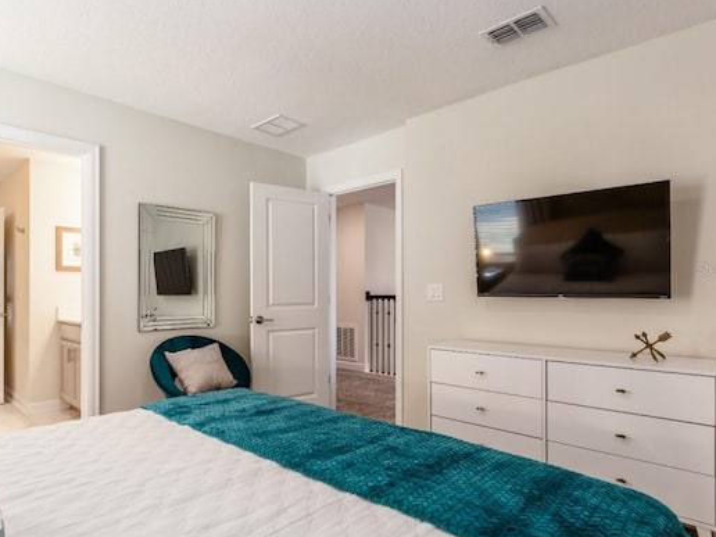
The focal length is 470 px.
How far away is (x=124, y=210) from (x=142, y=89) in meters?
0.83

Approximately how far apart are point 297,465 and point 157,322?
242 centimetres

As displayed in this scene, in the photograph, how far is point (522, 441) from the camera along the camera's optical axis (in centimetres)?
250

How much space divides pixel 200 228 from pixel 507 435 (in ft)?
8.59

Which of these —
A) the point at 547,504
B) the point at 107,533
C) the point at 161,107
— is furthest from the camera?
the point at 161,107

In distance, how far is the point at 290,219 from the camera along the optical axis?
13.1ft

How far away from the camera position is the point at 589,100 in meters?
2.74

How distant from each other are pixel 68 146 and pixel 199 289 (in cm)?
136

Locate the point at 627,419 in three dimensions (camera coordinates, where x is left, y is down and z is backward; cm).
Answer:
(-121, 68, -220)

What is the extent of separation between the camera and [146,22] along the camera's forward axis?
2.17 m

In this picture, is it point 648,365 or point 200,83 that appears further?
point 200,83

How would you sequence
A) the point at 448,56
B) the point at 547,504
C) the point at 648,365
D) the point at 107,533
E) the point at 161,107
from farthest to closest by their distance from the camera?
the point at 161,107 > the point at 448,56 > the point at 648,365 > the point at 547,504 > the point at 107,533

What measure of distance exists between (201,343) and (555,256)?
250 centimetres

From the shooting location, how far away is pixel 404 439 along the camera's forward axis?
1.53 meters

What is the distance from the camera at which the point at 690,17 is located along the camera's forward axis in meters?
2.34

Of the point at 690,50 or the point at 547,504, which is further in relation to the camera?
the point at 690,50

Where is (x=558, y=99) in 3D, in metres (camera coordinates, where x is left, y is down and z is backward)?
(-1.17, -1.00, -2.84)

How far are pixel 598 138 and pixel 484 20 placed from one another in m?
0.97

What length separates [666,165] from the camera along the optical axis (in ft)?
8.22

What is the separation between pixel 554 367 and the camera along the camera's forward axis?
2.40 metres

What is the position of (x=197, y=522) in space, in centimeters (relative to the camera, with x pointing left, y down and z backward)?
(35, 55, -99)

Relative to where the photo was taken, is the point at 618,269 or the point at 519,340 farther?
the point at 519,340

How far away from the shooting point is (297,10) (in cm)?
214
